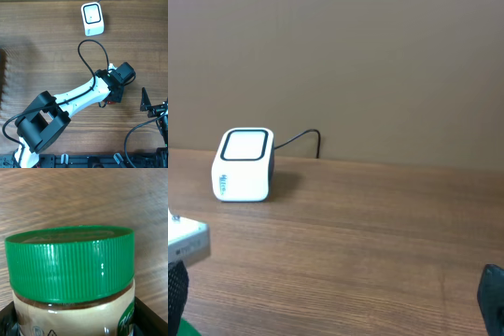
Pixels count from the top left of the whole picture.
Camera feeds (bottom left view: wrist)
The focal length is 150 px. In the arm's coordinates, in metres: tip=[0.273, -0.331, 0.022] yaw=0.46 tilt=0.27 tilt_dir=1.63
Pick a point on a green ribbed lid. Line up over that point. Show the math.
Green ribbed lid: at (69, 263)
Spot straight below the gripper: (72, 285)
Offset right in the picture ≈ -0.005 m
Offset up in the picture ≈ 0.036 m
Picture right, in the arm's axes = (cos(yaw), sin(yaw)) = (cos(0.46), sin(0.46)) = (0.896, 0.444)
Picture up, in the arm's axes = (-sin(yaw), cos(yaw)) = (-0.444, 0.896)
Move = offset right × picture right + offset up × picture up = -0.005 × (0.896, 0.444) + 0.036 × (-0.444, 0.896) = (-0.020, 0.030) m
Target = tip + move = (0.273, -0.331) + (-0.020, 0.030) = (0.253, -0.301) m
Length of the move = √((-0.020)² + 0.030²) = 0.036 m
Lined up already (within 0.02 m)? 0.036 ≥ 0.02, so no
